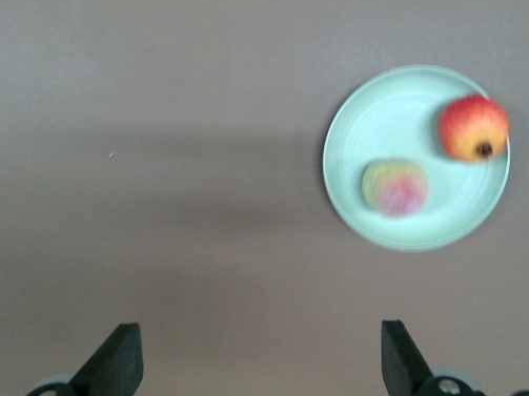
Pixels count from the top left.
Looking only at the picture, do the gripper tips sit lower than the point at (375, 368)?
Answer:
No.
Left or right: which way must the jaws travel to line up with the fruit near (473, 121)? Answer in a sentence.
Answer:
Relative to my fingers, the fruit near (473, 121) is on my right.
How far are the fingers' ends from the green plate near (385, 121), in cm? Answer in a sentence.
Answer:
The gap from the gripper tips to the green plate near (385, 121) is around 39.3 cm.
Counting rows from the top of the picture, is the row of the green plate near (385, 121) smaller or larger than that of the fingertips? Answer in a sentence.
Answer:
The row number is smaller for the green plate near (385, 121).
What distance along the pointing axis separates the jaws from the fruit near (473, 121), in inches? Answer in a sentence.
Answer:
For the fingertips to be even with the fruit near (473, 121), the arm must advance 11.1 in.
